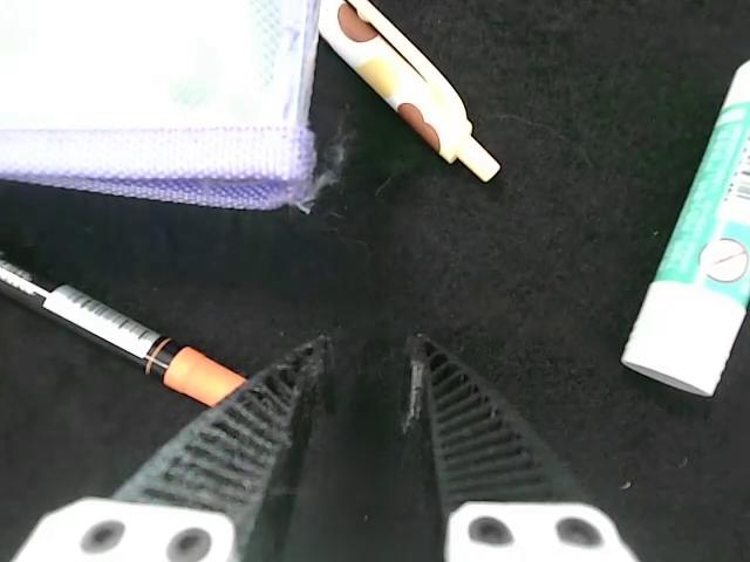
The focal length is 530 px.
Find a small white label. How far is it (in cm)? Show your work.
Position in the image: (68, 303)
Opposite edges: (51, 294), (152, 346)
Span in pixels = sqrt((152 - 51)^2 + (346 - 294)^2) = 114 px
Real span: about 3.0 cm
Distance from the camera = focal length * real span / span in pixels = 530 * 3.0 / 114 = 13.9 cm
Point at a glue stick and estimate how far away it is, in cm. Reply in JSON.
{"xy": [691, 316], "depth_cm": 12.7}
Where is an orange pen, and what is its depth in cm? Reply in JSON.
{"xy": [183, 368], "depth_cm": 13.2}
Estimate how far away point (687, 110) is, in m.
0.144
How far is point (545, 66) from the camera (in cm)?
14.7
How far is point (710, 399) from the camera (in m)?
0.139
